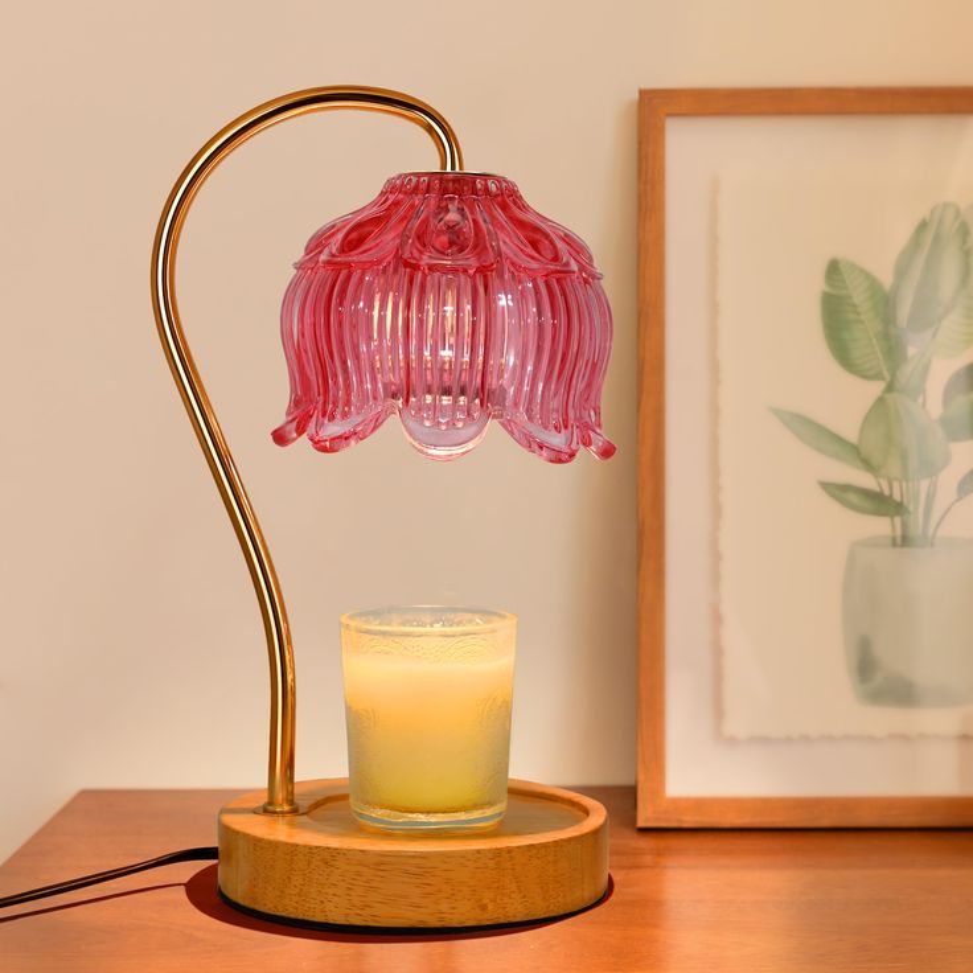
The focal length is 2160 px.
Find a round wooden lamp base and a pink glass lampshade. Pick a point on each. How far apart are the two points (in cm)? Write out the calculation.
Round wooden lamp base: pixel (410, 863), depth ≈ 80.5 cm
Pink glass lampshade: pixel (446, 323), depth ≈ 78.2 cm
Offset across the image ≈ 20.0 cm
Depth offset = 80.5 - 78.2 = 2.3 cm
Total distance = √(offset across the image² + depth offset²) = √(20.0² + 2.3²) = 20.1 cm
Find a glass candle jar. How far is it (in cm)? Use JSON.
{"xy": [428, 714], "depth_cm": 83.2}
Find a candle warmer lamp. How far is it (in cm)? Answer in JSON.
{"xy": [450, 370], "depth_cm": 78.2}
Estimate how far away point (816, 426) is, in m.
0.97
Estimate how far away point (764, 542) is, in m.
0.97
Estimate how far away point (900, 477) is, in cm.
96.7
